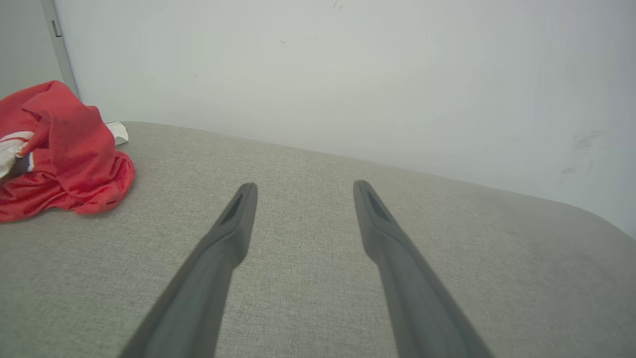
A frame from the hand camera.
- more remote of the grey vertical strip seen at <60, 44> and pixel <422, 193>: grey vertical strip seen at <60, 44>
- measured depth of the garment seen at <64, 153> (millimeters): 220
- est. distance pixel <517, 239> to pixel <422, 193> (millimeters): 145
